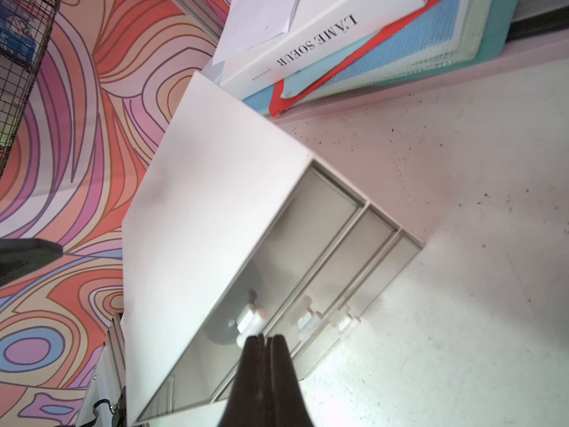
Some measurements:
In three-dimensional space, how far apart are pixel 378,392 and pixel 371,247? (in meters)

Roughly 0.110 meters.

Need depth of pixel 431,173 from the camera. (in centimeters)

19.5 centimeters, roughly.

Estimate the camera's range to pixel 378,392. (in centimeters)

I'd estimate 17.9 centimeters.

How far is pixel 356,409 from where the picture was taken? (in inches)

Approximately 7.3 inches.

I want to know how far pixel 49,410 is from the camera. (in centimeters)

Looks like 51.9 centimeters.

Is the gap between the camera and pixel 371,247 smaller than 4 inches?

Nope

